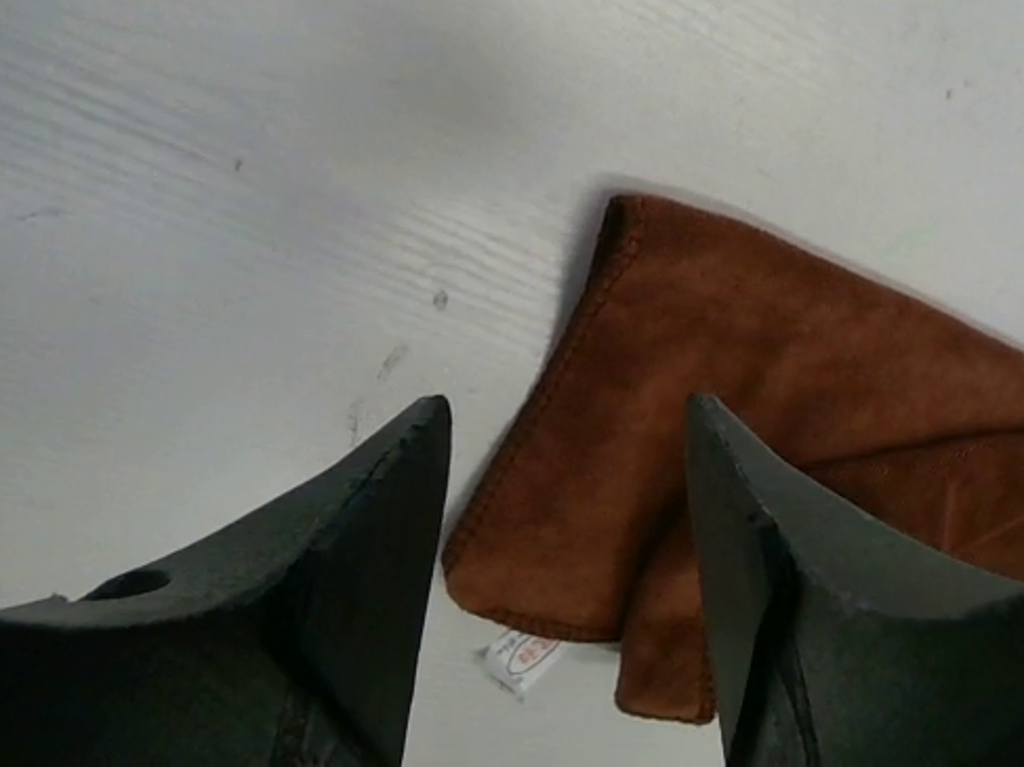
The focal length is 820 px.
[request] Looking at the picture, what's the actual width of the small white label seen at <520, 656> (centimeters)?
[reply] ~2.2 centimeters
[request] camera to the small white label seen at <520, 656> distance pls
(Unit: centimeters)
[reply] ~28.1 centimeters
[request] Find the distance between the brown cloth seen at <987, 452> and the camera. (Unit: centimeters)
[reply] ~30.3 centimeters
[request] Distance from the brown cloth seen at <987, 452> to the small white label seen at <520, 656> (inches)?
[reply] ~7.3 inches
